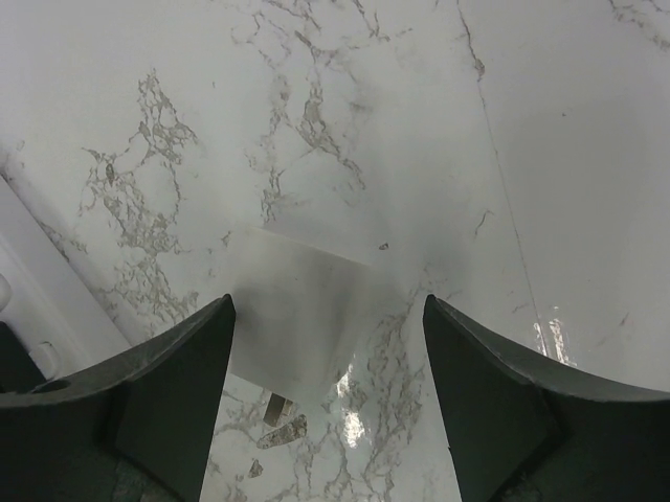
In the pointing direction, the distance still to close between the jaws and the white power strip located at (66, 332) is 8 millimetres.
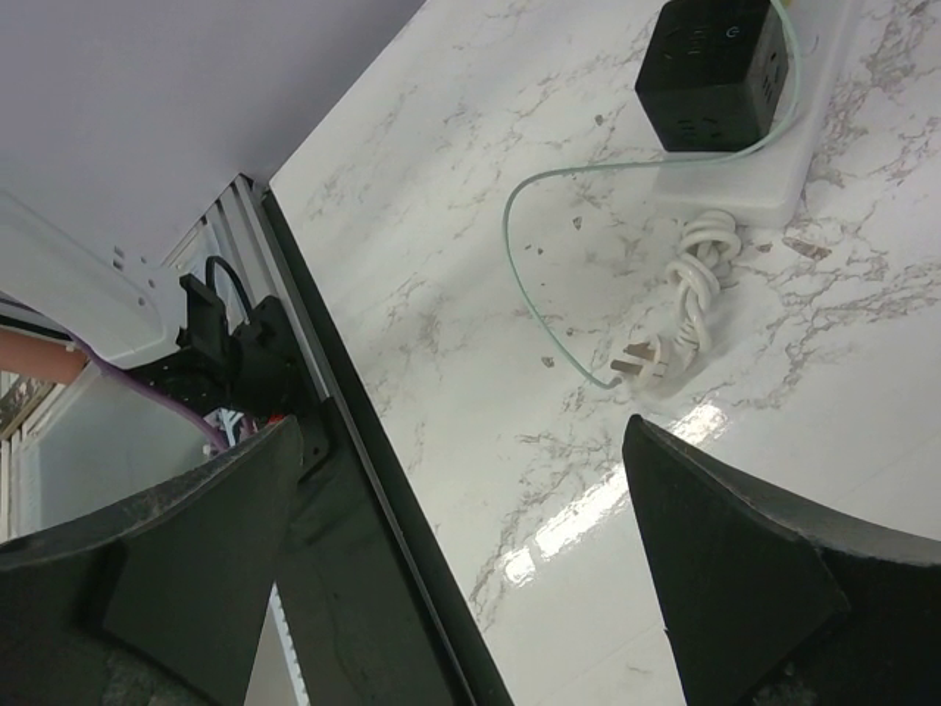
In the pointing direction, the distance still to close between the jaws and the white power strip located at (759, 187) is 196 millimetres.
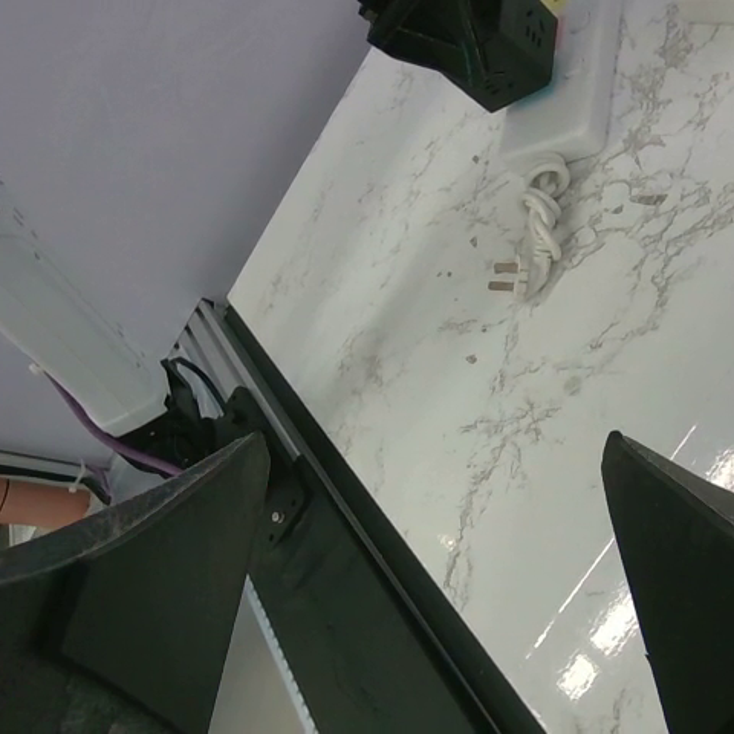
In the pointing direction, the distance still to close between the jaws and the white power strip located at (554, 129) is 329 millimetres.
